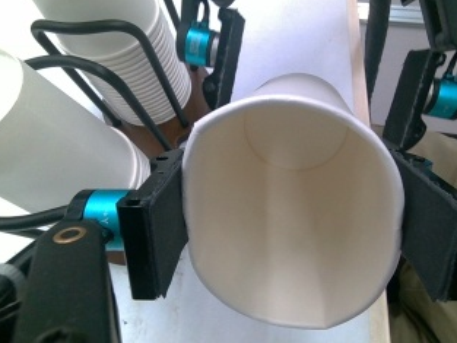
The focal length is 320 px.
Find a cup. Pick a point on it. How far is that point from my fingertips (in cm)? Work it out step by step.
Where the fingertips would meet: at (285, 188), depth ~ 11.4 cm
Cup: at (294, 196), depth ~ 15.4 cm
Forward = object depth - fingertip depth = 15.4 - 11.4 = 4.0 cm
Right of the fingertips ~ 0.8 cm
Down from the fingertips ~ 0.6 cm
Straight-line distance = sqrt(forward**2 + right**2 + down**2) = sqrt(4.0**2 + 0.8**2 + 0.6**2) = 4.1 cm
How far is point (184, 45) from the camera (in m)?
0.128
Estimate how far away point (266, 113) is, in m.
0.151
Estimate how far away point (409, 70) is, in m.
0.123
